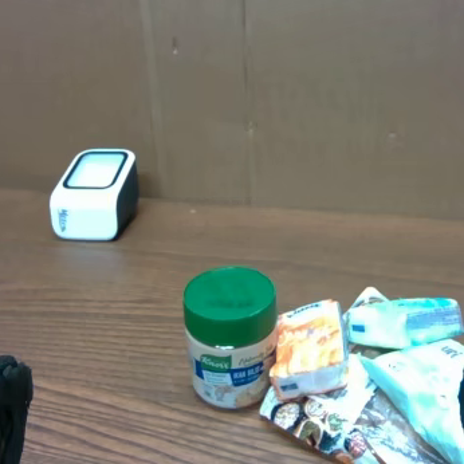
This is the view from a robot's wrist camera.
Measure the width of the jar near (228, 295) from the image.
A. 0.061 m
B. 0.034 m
A

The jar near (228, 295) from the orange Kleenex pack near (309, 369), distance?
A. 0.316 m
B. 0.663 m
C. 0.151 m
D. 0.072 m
D

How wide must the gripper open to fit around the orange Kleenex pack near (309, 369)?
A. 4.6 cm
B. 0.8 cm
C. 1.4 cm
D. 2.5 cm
A

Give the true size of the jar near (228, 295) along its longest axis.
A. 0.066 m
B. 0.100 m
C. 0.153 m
B

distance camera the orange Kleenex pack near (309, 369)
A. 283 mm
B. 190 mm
A

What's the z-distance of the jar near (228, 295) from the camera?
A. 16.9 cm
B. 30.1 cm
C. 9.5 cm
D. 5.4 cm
B

